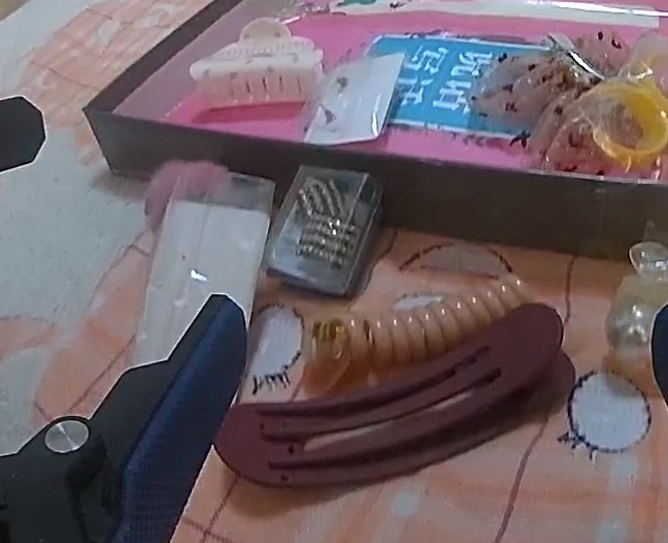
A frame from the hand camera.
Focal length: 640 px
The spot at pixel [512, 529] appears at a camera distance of 15cm.
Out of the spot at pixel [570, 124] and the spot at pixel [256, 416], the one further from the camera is the spot at pixel [570, 124].
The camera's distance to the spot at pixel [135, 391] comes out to 9cm.
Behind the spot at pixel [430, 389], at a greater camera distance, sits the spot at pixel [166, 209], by 4cm.
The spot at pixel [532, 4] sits 36cm from the camera.
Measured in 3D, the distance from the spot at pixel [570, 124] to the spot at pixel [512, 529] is 16cm.
